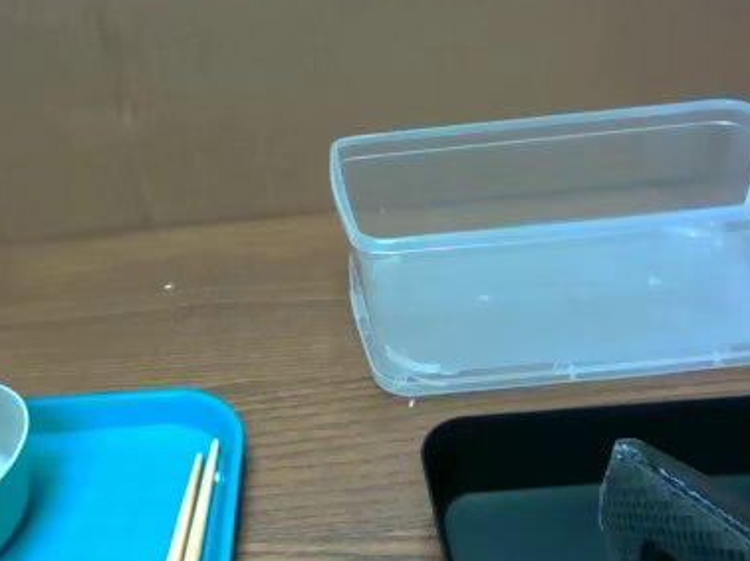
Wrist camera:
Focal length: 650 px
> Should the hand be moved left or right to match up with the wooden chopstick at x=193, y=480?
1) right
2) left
2) left
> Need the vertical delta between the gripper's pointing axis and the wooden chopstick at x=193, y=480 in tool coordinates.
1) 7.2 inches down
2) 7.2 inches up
1) 7.2 inches down
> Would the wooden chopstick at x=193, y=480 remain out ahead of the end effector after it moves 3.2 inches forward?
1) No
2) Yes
2) Yes
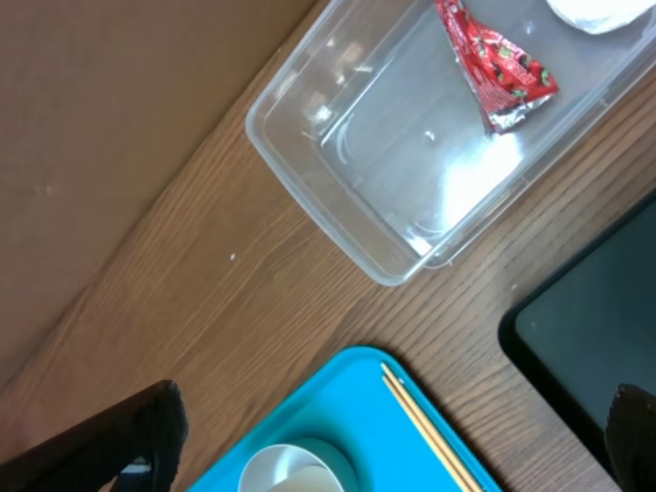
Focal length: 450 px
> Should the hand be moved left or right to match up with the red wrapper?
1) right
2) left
1) right
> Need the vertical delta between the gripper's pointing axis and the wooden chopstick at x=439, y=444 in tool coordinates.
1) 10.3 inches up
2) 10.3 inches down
2) 10.3 inches down
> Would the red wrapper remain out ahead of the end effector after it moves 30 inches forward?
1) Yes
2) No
2) No
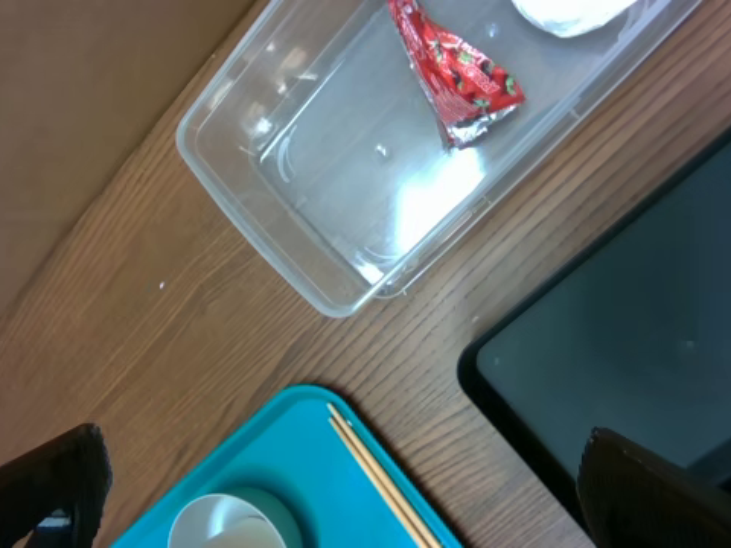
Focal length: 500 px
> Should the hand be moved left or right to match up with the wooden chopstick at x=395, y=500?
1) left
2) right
2) right
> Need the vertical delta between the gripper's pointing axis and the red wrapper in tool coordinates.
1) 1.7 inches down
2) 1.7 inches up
2) 1.7 inches up
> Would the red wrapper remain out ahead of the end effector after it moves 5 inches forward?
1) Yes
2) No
1) Yes
